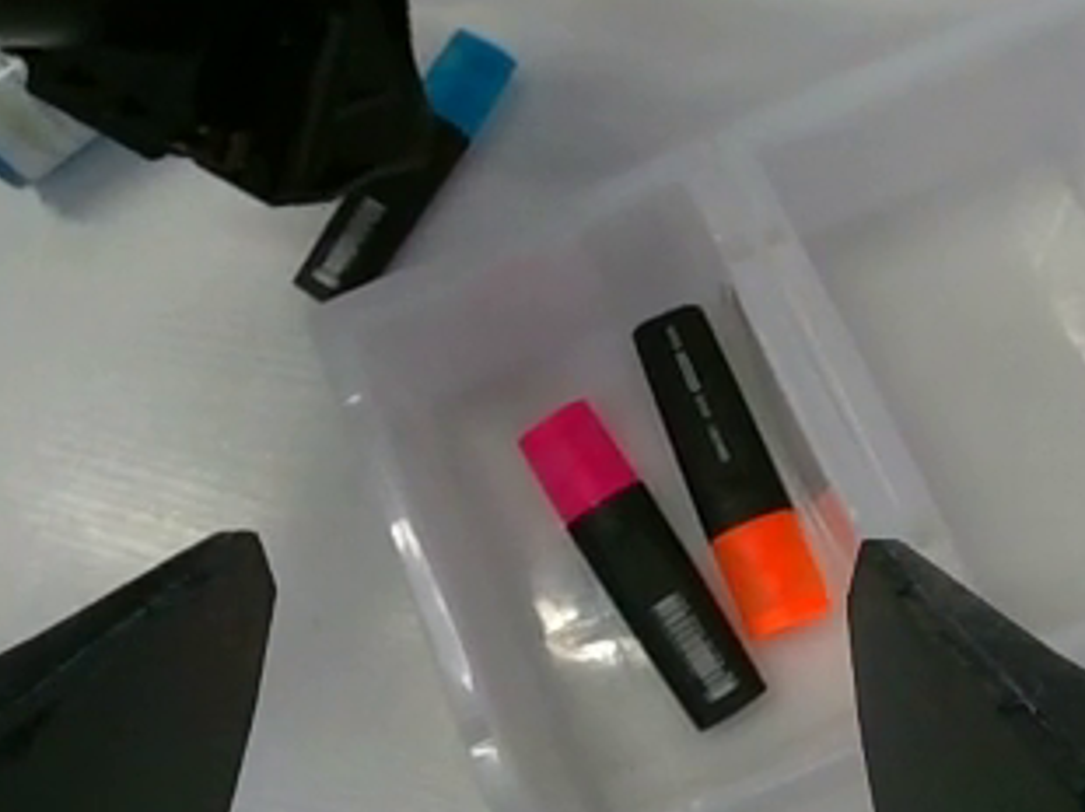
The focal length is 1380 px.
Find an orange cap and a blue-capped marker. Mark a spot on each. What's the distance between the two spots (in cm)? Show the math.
Orange cap: pixel (771, 575), depth ≈ 39.9 cm
Blue-capped marker: pixel (470, 78), depth ≈ 46.1 cm
Offset across the image ≈ 18.4 cm
Depth offset = 46.1 − 39.9 = 6.2 cm
Straight-line distance = √(offset across the image² + depth offset²) = √(18.4² + 6.2²) = 19.4 cm
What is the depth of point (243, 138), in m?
0.323
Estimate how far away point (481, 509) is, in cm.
43.2
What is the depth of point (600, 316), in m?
0.425
